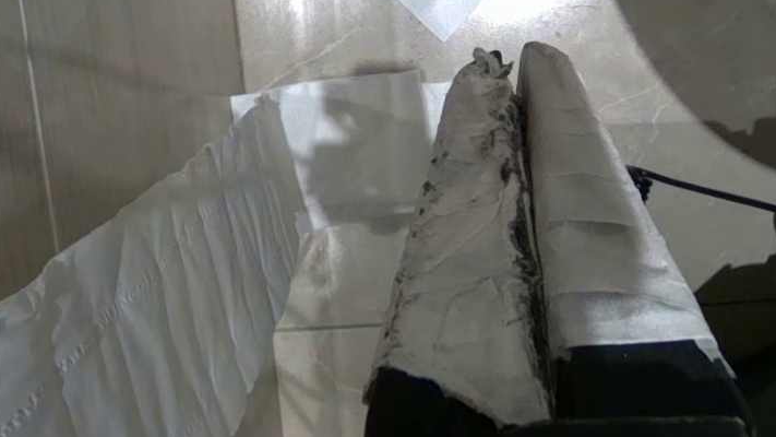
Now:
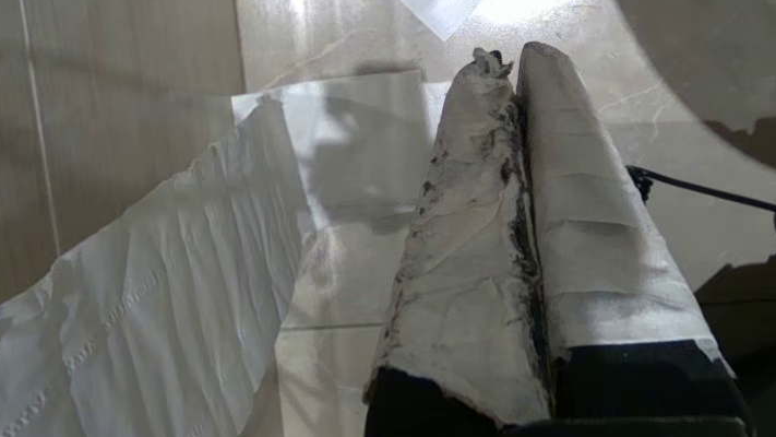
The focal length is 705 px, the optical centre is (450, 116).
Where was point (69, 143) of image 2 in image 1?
[67, 143]
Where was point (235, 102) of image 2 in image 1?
[234, 102]
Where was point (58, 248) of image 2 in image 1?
[56, 248]
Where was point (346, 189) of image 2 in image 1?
[345, 189]
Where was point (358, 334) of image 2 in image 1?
[358, 335]
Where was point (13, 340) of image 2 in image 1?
[5, 342]
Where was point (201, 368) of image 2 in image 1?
[198, 368]
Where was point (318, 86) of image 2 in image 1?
[317, 87]
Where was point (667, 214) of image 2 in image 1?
[666, 214]
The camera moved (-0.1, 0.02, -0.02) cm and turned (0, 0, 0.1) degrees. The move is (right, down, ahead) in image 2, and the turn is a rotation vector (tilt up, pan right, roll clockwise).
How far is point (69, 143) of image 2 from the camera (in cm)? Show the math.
In image 1: (67, 143)
Lens distortion: small
Without the rotation = (67, 143) rotated by (0, 0, -0.1) degrees = (67, 144)
Disparity in x = 67 − 69 = -2 px, too small to triangulate
Estimated depth ≈ 33.1 cm
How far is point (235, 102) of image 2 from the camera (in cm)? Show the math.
In image 1: (234, 102)
Lens distortion: small
Without the rotation = (234, 102) rotated by (0, 0, -0.1) degrees = (234, 102)
Disparity in x = 234 − 235 = -1 px, too small to triangulate
Estimated depth ≈ 56.7 cm
